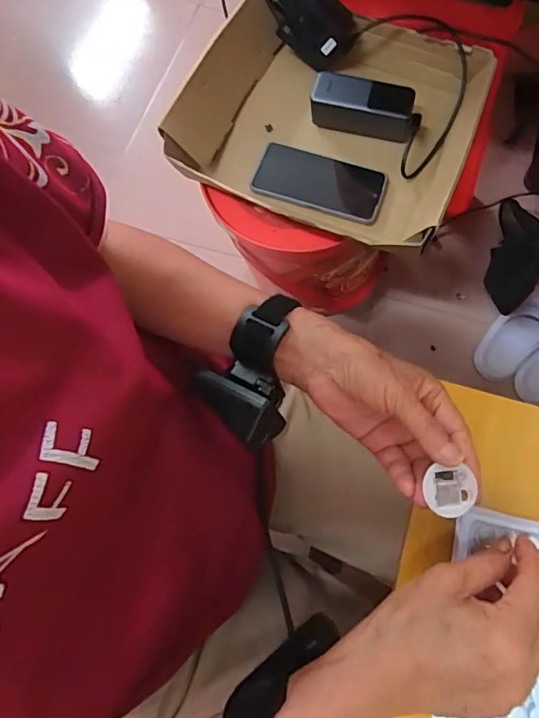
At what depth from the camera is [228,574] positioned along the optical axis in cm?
39.5

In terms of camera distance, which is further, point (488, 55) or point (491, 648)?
point (488, 55)

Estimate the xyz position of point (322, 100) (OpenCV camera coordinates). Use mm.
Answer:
(69, -323, 545)

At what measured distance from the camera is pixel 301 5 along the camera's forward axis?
1.798ft

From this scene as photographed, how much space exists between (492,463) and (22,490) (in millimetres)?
302

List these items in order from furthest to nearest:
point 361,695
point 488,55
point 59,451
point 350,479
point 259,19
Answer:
point 259,19, point 488,55, point 350,479, point 361,695, point 59,451

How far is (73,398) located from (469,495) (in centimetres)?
22.3

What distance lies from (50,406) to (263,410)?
0.444 ft

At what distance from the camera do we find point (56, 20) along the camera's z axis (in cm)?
107.3

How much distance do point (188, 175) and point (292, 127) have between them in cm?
15.5

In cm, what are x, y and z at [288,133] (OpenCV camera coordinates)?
(3.0, -30.2, 59.9)

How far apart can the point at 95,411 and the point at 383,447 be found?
0.617 ft

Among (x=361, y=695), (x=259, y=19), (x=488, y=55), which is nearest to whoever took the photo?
(x=361, y=695)

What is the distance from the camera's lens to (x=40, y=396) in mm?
229

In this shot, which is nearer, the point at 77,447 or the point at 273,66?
the point at 77,447

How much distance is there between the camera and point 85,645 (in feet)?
0.955

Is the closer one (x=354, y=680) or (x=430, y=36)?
(x=354, y=680)

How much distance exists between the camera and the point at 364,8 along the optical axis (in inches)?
21.51

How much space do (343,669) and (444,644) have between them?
0.054 meters

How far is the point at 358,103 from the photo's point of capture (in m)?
0.540

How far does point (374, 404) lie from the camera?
313 mm

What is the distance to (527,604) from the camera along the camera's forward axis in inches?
10.53

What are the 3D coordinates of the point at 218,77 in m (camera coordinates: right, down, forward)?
(-0.060, -0.373, 0.599)
